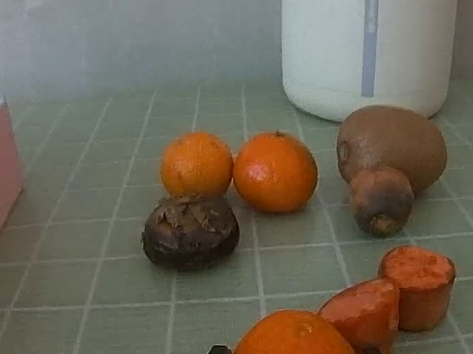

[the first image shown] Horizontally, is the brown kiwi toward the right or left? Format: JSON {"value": "right"}
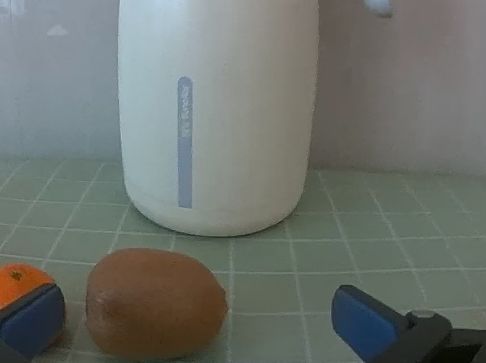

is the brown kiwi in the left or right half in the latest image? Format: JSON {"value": "left"}
